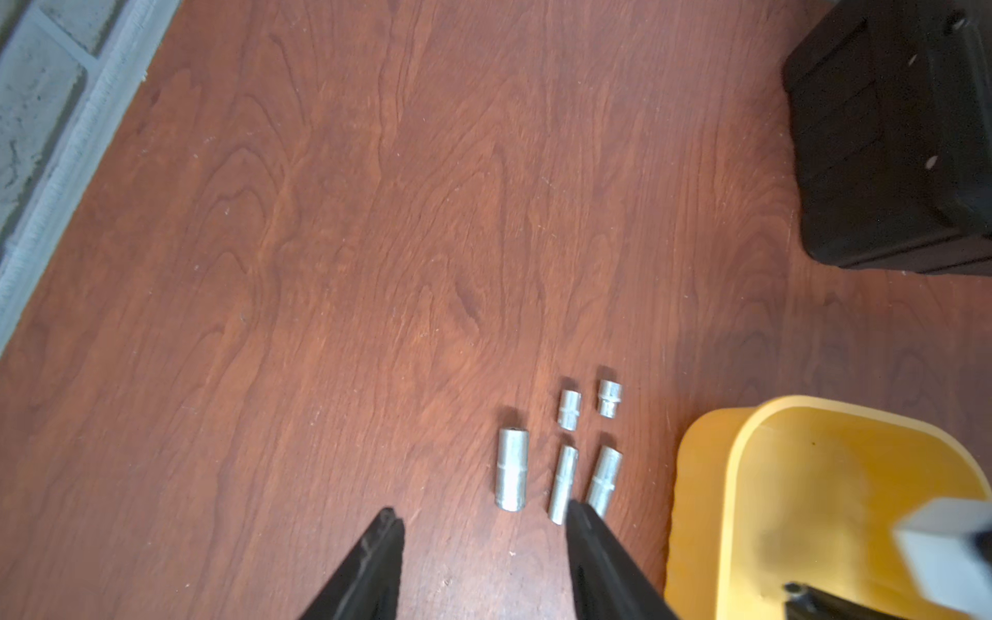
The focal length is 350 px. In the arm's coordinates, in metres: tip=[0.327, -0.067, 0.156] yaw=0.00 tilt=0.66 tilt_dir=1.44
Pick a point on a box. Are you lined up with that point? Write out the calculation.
Box: pixel (804, 484)
Where the gripper would land if it went straight down: (468, 434)
Gap right in the picture ≈ 0.249 m
Gap up in the picture ≈ -0.036 m
Picture right, in the arm's axes = (cos(yaw), sin(yaw)) = (cos(0.00), sin(0.00)) = (1.000, 0.000)
Picture up, in the arm's axes = (-sin(yaw), cos(yaw)) = (0.000, 1.000)
Move = gap right × picture right + gap up × picture up = 0.249 × (1.000, 0.000) + (-0.036) × (0.000, 1.000) = (0.249, -0.036) m
Goal = tip + move = (0.327, -0.067) + (0.249, -0.036) = (0.576, -0.103) m
Length of the move = √(0.249² + (-0.036)²) = 0.252 m
Lined up (within 0.02 m)? 0.252 ≥ 0.02, so no
